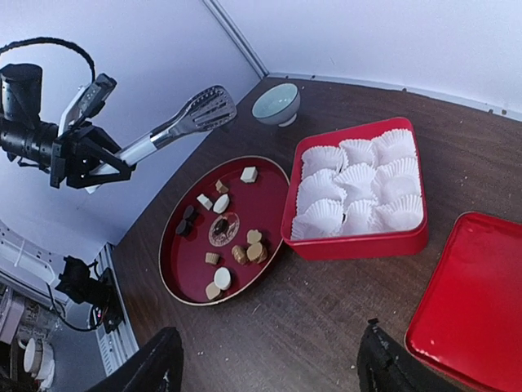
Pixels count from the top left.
(1) Would you be wrong to say the red box at pixel (x=397, y=242) is in neither the centre nor the left of the picture?
Solution: No
(2) From the camera's view, if a tape measure were pulled out from the gripper to reach the red lid, which way would it extend, right or left?
Solution: Right
